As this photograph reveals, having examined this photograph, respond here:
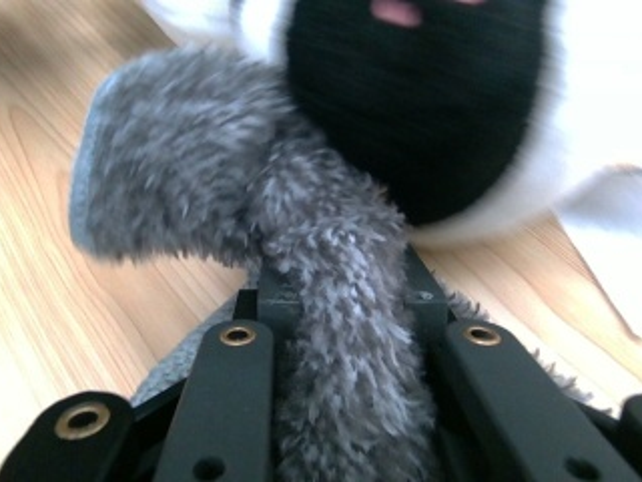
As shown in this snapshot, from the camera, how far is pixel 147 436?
6.3cm

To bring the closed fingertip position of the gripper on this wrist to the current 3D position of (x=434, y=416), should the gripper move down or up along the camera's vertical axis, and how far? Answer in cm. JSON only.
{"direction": "down", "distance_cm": 2.2}

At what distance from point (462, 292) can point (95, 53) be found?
0.225 meters

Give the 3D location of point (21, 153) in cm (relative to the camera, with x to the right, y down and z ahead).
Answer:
(-14.5, -4.2, 20.3)

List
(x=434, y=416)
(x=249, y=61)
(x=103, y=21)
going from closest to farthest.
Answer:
(x=434, y=416), (x=249, y=61), (x=103, y=21)

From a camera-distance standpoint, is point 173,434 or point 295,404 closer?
point 173,434

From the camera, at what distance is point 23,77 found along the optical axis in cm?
22.6

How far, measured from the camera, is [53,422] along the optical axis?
5.4 centimetres

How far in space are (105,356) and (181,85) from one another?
113 mm

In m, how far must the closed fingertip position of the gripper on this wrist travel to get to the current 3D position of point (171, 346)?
0.081

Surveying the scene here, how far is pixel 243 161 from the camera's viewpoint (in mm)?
91

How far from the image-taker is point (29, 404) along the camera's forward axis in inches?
5.94

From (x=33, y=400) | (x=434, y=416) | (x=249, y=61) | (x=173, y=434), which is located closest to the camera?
(x=173, y=434)

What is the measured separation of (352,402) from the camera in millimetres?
69

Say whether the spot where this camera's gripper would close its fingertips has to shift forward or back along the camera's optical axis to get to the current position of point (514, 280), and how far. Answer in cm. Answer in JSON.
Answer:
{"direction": "forward", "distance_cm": 5.4}

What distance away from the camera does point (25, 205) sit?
0.619ft

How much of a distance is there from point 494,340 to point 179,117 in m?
0.074

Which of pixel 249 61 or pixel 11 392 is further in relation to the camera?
pixel 11 392

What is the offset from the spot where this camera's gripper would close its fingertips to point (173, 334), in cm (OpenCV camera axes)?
(-5.8, 2.9, 4.8)

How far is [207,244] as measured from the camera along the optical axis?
9.9cm

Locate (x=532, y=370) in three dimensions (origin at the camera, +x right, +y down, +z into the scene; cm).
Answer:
(3.1, 1.9, 6.5)

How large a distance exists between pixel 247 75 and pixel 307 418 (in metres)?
0.069

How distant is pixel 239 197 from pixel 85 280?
114 mm

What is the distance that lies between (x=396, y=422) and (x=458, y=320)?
0.021 m

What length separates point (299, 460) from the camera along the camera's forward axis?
0.068m

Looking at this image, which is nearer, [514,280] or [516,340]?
[516,340]

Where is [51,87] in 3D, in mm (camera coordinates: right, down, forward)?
(-143, -81, 221)
